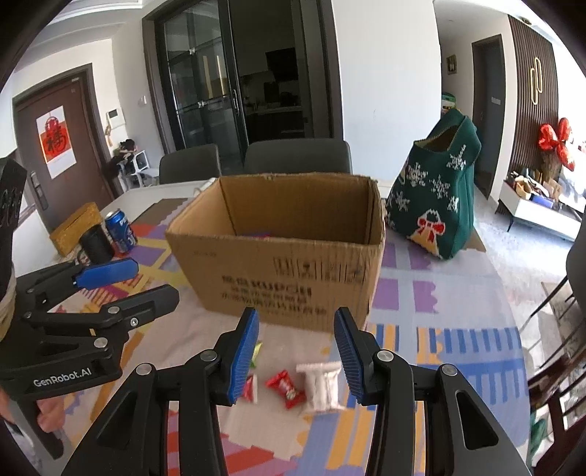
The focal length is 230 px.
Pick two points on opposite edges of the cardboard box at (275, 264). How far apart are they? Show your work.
Actual size ≈ 20.5 cm
Edges: (275, 173), (275, 324)
Size in the image = 324 - 173 = 151 px
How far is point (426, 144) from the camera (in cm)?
29.9
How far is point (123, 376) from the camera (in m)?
0.224
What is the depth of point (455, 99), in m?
2.301
